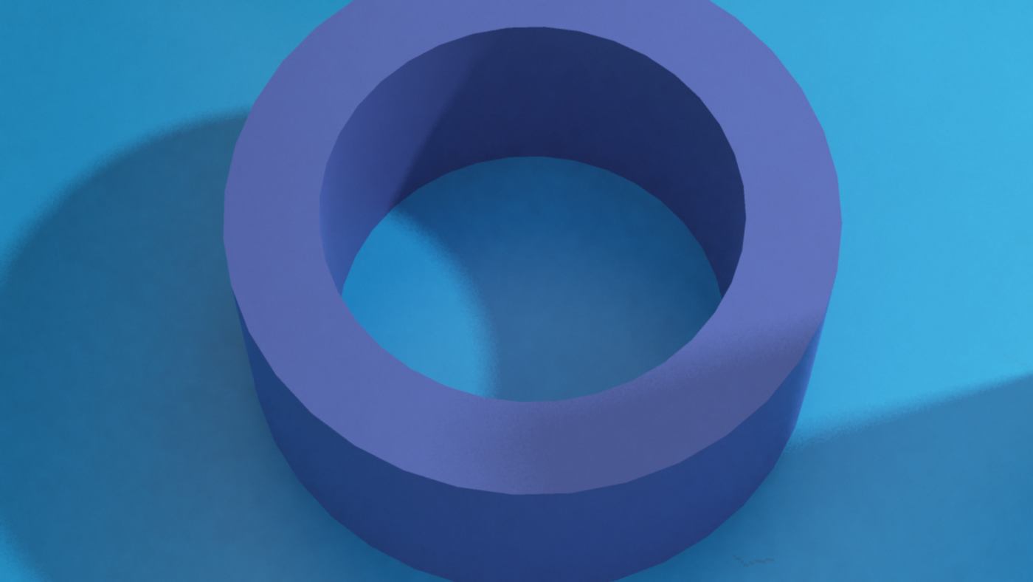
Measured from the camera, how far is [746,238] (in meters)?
0.427

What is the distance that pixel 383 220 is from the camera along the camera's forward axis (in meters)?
0.484

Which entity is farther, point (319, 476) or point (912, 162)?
point (912, 162)

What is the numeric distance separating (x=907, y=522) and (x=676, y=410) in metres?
0.067

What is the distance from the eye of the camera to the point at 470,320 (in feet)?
1.554

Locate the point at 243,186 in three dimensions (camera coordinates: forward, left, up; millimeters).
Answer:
(432, 49, 19)

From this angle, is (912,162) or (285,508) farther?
(912,162)

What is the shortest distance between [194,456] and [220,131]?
0.072 m

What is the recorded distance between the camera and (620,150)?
0.479 meters

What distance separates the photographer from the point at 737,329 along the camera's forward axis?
1.376ft

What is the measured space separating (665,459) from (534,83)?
0.300 ft

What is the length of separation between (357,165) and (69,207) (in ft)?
0.220

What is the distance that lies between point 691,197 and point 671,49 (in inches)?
1.48

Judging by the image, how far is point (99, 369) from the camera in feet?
1.539

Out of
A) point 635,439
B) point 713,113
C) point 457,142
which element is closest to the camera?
point 635,439

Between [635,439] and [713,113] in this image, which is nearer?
[635,439]

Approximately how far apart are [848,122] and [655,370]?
3.99 inches

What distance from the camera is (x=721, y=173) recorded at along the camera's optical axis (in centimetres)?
44.8

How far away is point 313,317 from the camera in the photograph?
42.0 cm

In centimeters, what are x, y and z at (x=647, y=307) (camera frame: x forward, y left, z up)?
(47.5, -2.6, -0.3)

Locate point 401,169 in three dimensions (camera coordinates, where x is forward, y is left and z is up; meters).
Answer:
(0.475, 0.023, 0.024)

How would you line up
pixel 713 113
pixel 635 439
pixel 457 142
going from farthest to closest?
pixel 457 142 → pixel 713 113 → pixel 635 439

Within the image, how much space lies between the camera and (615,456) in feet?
1.341
